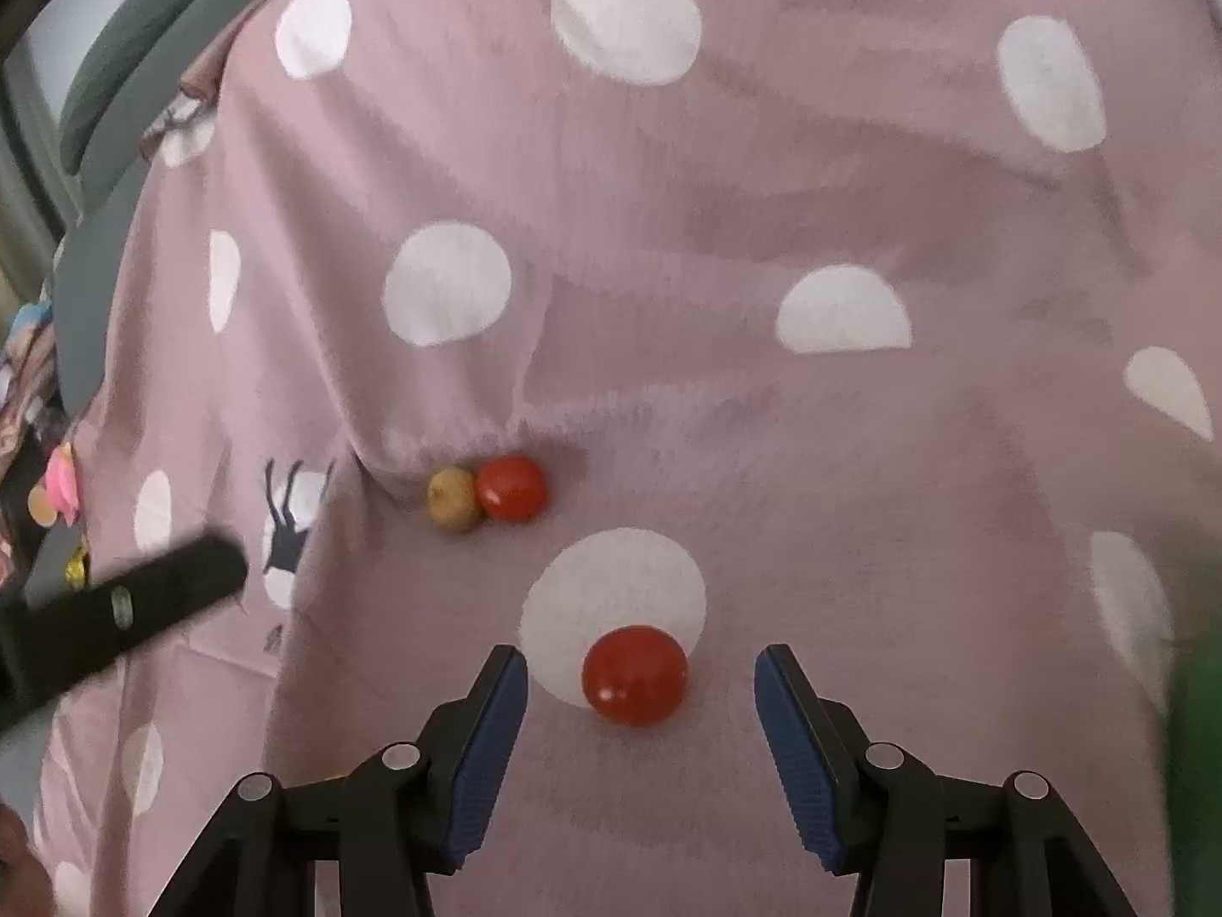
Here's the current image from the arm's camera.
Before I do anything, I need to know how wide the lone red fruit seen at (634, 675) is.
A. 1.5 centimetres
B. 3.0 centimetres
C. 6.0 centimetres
B
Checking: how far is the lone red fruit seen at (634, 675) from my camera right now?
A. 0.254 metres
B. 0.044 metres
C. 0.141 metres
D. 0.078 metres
C
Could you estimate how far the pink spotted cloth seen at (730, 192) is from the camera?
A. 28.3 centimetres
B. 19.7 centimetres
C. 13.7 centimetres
B
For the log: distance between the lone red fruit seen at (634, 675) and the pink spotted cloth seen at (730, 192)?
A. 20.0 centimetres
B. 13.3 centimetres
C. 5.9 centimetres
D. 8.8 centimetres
A
